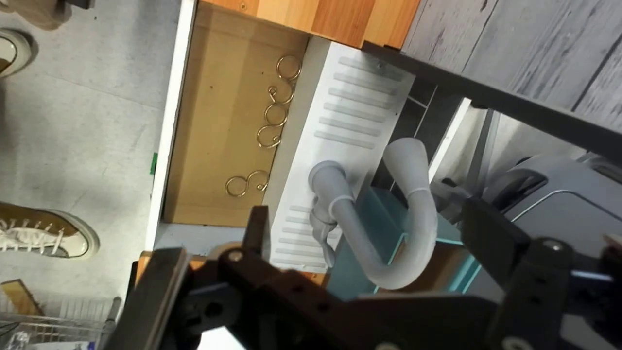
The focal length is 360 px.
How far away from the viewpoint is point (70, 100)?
3.092ft

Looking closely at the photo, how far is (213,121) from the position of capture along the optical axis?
0.51m

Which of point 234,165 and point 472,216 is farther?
point 234,165

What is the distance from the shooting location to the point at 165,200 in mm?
540

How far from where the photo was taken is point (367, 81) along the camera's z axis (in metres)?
0.43

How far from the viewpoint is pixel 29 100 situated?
925mm

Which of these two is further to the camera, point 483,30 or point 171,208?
point 171,208

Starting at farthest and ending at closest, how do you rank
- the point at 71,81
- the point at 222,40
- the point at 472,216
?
the point at 71,81, the point at 222,40, the point at 472,216

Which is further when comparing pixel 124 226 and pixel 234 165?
pixel 124 226

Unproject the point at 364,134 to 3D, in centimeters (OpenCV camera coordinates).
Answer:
(7.1, -5.3, 46.9)

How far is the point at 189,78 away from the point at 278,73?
12.2 cm

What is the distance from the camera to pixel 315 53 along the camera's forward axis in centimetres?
45.5

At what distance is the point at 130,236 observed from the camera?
1163mm

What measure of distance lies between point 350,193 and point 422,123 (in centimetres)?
11.7

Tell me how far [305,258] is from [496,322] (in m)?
0.48

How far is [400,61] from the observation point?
0.34 m

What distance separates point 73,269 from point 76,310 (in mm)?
173

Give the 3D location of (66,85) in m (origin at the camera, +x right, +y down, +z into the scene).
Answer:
(-0.632, -0.232, 0.923)

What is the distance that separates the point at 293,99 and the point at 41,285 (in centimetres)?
116.2

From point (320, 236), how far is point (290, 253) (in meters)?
0.11

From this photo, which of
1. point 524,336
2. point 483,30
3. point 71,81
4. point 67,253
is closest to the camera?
point 524,336

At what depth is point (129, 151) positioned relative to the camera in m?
1.04

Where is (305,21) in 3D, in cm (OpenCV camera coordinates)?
(-0.5, -16.3, 37.7)
